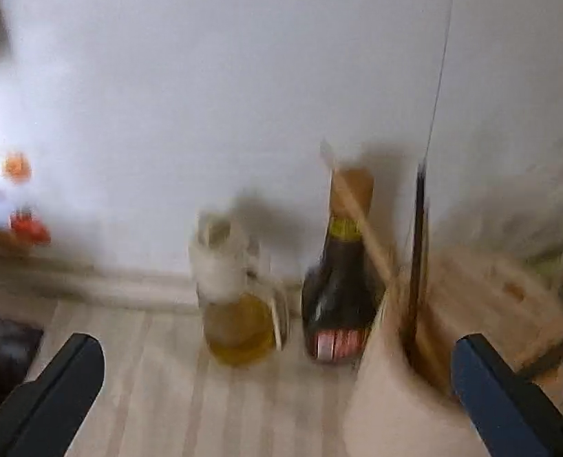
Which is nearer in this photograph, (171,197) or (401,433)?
(401,433)

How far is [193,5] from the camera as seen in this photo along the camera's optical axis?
0.251 meters

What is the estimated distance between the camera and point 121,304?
1.563ft

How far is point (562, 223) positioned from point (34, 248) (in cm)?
55.0

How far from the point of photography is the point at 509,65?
0.257m

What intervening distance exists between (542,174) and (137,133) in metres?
0.331

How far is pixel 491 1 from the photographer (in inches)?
8.94

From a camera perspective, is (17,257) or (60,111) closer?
(60,111)

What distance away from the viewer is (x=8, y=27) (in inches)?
10.29

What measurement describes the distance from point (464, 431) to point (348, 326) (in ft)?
0.577

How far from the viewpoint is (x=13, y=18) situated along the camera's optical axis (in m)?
0.257

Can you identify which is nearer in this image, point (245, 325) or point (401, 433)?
point (401, 433)

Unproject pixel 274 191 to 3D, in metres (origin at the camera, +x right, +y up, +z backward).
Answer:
(-0.006, 0.031, -0.360)

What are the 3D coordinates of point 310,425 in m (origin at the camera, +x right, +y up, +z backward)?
(0.028, -0.189, -0.375)

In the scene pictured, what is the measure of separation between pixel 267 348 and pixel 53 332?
259 mm

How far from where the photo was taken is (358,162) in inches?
13.05

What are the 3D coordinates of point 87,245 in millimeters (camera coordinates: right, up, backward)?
(-215, -20, -435)

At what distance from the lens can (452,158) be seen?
319 millimetres

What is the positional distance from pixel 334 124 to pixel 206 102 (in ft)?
0.320

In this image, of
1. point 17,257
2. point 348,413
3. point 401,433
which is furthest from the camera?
point 17,257

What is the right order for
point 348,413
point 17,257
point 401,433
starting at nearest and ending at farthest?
point 401,433, point 348,413, point 17,257

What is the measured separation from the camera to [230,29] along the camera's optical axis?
26.3 cm

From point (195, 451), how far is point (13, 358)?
0.246 m
